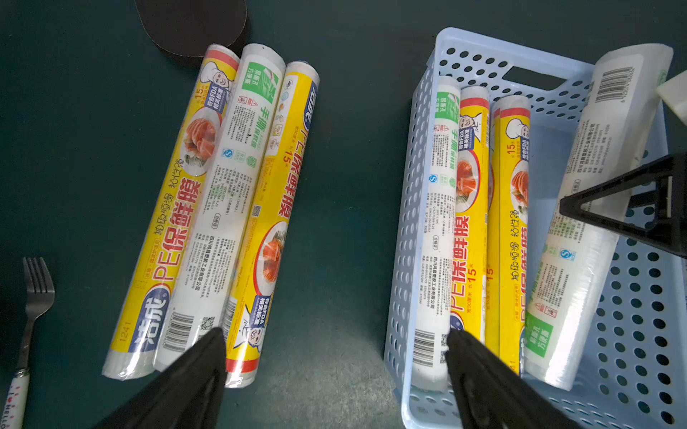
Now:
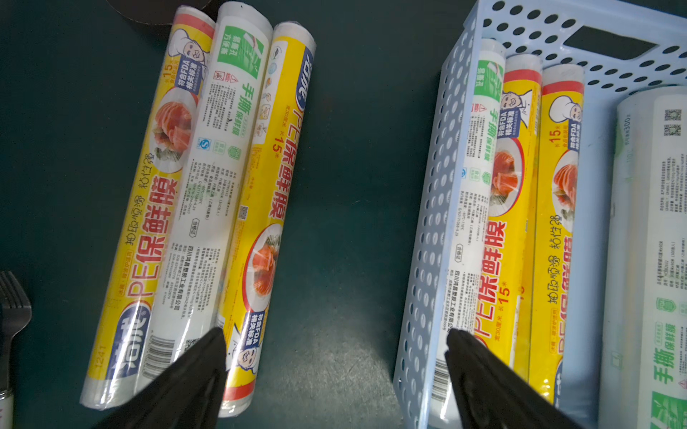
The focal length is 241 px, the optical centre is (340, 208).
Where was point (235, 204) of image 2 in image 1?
[249, 204]
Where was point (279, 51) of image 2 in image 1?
[291, 83]
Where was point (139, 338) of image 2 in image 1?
[158, 317]
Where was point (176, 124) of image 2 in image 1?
[203, 136]
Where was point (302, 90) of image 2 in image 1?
[308, 114]
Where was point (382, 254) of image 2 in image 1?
[371, 252]
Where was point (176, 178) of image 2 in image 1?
[200, 181]
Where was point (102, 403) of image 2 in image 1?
[123, 374]
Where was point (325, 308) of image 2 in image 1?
[322, 298]
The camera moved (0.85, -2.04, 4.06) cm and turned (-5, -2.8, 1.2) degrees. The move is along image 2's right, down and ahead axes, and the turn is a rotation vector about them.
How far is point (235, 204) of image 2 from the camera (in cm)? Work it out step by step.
In image 1: (249, 204)
Lens distortion: small
Without the rotation = (249, 204) rotated by (5, 2.8, -1.2) degrees = (262, 185)
Disparity in x = 262 - 235 = 27 px
Pixels from centre = 262 - 340 = -78 px
Depth = (focal length * move right - pixels from centre * move ahead) / disparity = (241 * 0.85 - (-78) * 4.06) / 27 = (204.85 - (-316.68)) / 27 = 521.53 / 27 = 19.3 cm
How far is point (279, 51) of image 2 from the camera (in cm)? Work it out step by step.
In image 1: (291, 83)
Lens distortion: small, but non-square pixels can throw off triangulation
Estimated depth ~ 20.3 cm
